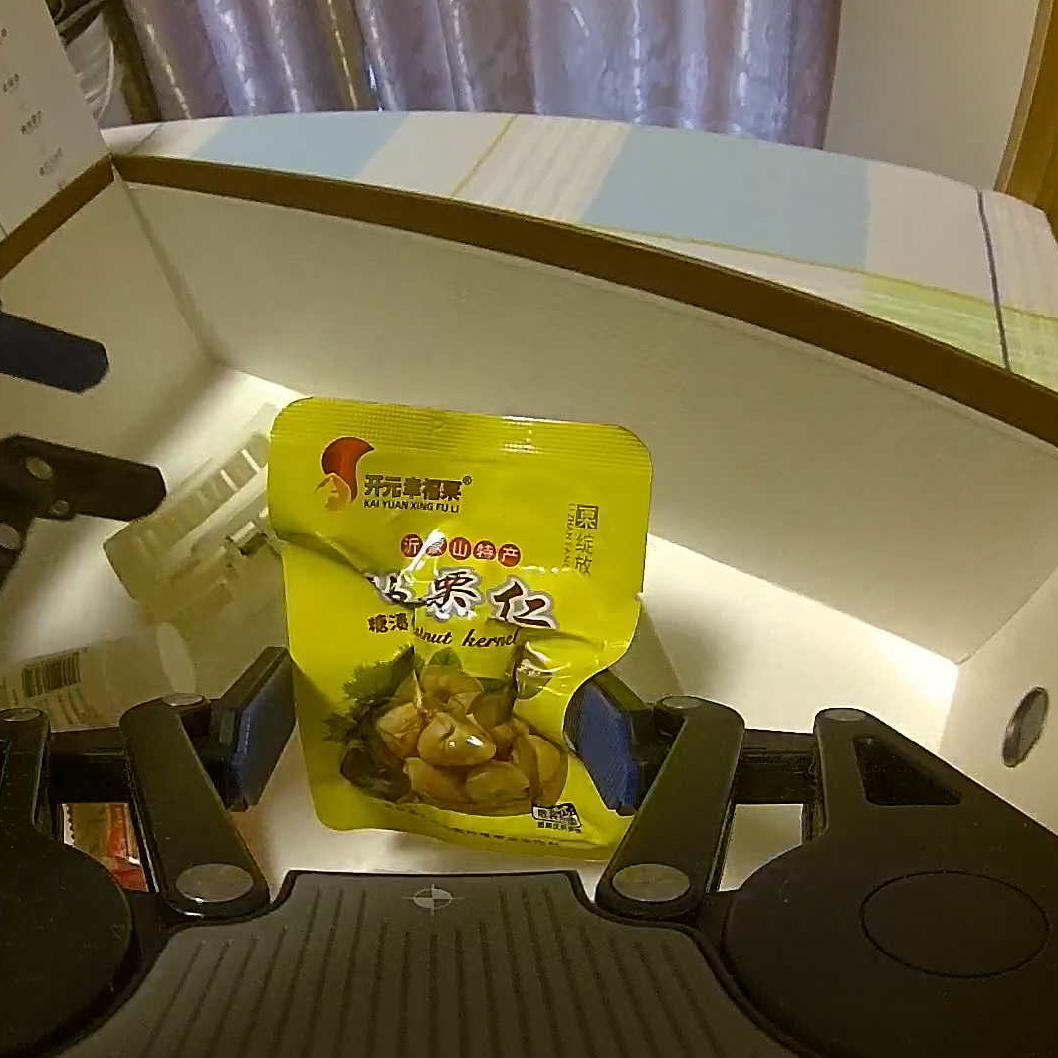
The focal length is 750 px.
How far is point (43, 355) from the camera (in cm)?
20.3
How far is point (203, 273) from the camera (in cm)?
27.6
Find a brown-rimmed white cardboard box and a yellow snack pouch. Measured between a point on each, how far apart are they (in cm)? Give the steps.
Brown-rimmed white cardboard box: pixel (889, 526), depth: about 17.1 cm
Yellow snack pouch: pixel (463, 562), depth: about 14.1 cm
Difference across the image: about 11.6 cm
Depth difference = 17.1 - 14.1 = 3.0 cm
Straight-line distance = sqrt(difference across the image^2 + depth difference^2) = sqrt(11.6^2 + 3.0^2) = 12.0 cm
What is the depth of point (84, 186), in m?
0.244
